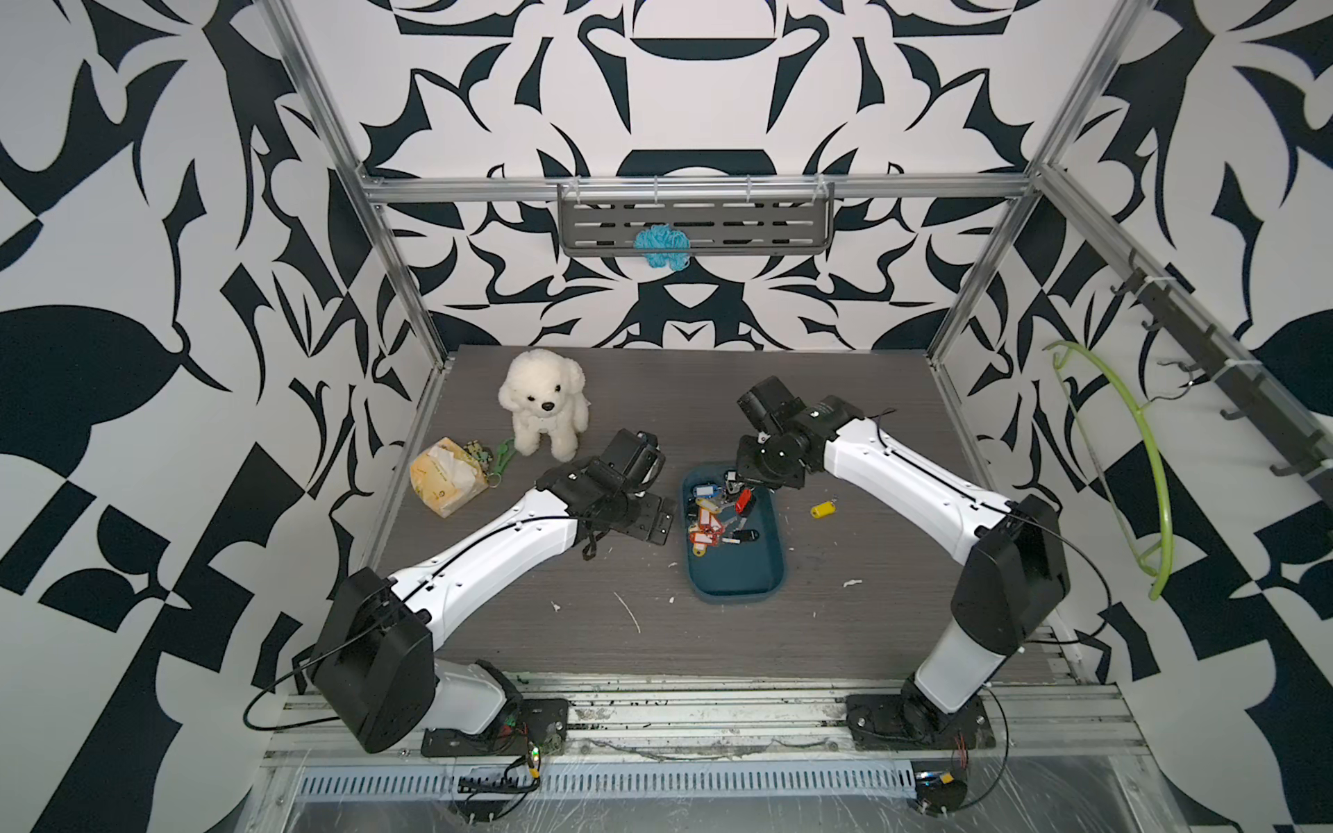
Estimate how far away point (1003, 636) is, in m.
0.47
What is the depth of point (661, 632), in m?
0.84
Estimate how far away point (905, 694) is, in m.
0.69
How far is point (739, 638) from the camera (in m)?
0.84
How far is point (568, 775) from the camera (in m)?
0.72
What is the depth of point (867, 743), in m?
0.74
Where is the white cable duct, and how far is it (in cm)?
(823, 777), 72.1 cm
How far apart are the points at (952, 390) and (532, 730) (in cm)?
110.1
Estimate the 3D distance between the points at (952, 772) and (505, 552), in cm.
69.0
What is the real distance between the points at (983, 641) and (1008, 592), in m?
0.08
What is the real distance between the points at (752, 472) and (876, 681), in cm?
38.0
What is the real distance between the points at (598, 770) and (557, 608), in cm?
23.6
